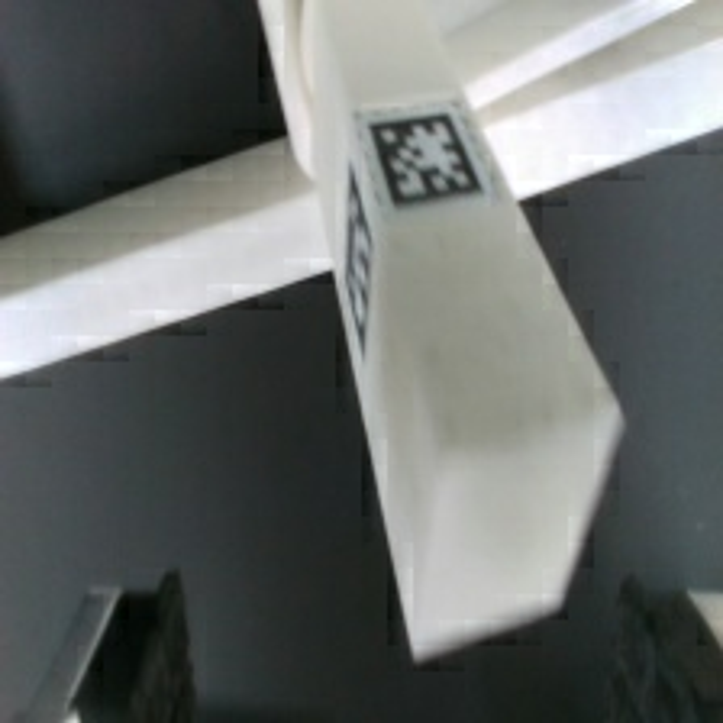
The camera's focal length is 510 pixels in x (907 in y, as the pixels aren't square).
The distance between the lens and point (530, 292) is 3.7 in.
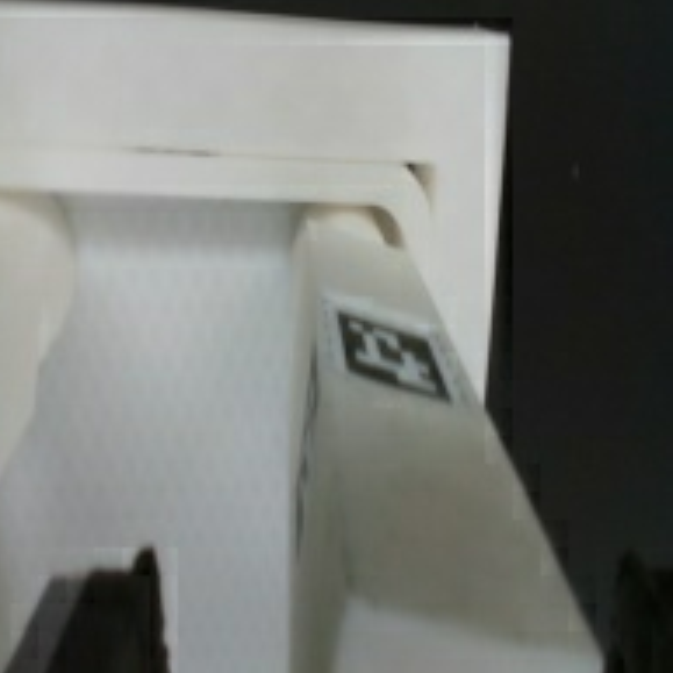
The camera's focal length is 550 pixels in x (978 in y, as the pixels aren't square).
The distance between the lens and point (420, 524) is 2.7 in.
